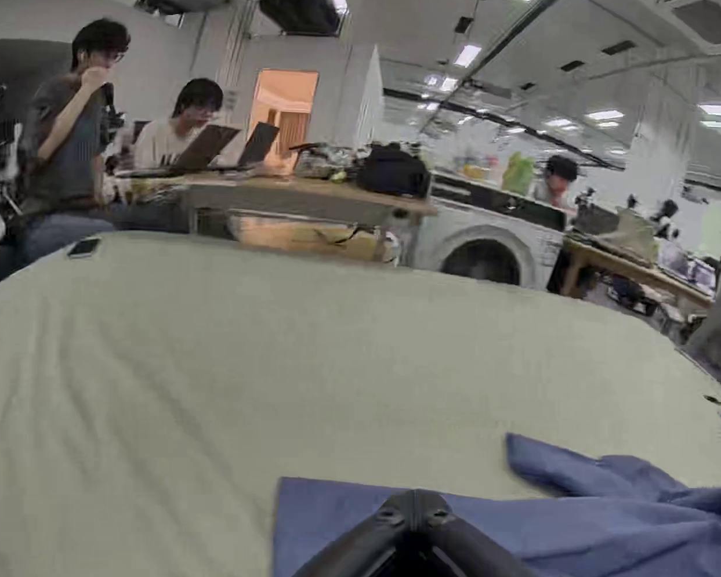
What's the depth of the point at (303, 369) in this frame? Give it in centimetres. 40.5
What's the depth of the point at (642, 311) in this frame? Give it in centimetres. 313.2
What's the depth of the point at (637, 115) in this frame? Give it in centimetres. 458.0
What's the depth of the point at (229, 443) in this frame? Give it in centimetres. 27.6
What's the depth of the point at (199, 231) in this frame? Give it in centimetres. 128.3
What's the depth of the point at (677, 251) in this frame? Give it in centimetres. 142.0
